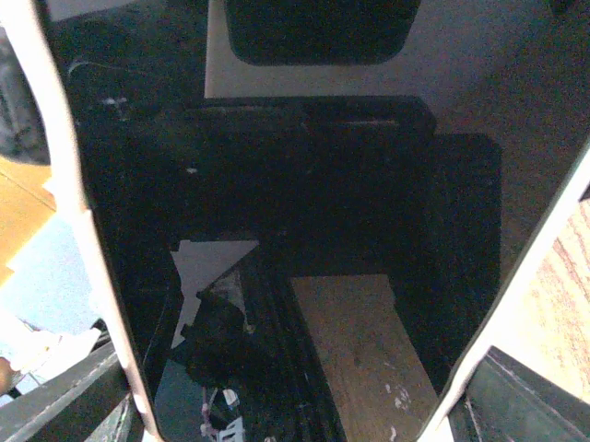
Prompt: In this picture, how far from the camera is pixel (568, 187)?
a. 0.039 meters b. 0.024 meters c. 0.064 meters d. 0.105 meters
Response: c.

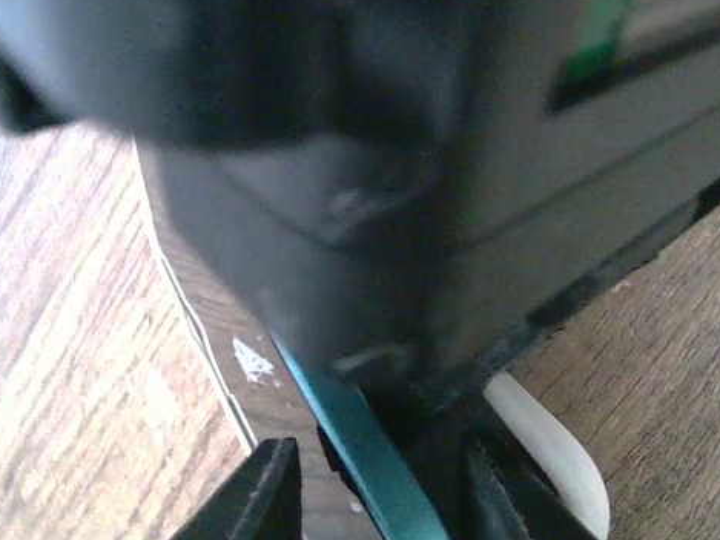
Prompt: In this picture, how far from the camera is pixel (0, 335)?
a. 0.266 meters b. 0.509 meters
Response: a.

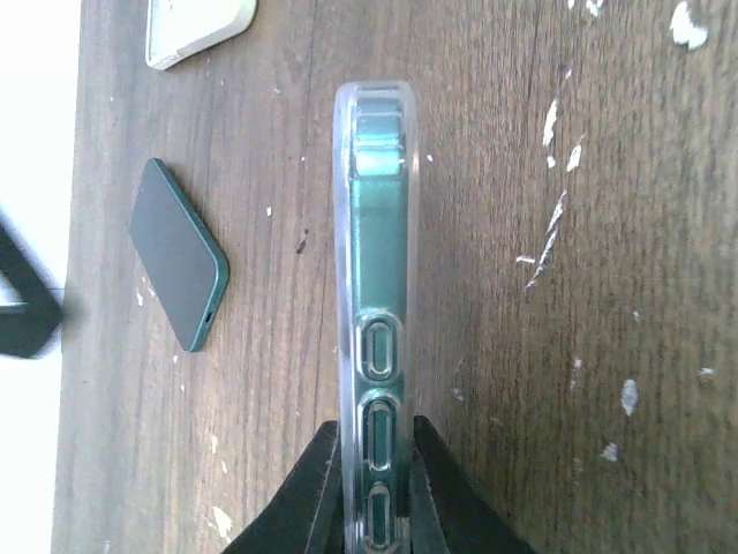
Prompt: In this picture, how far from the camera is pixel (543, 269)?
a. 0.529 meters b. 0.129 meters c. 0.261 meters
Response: b.

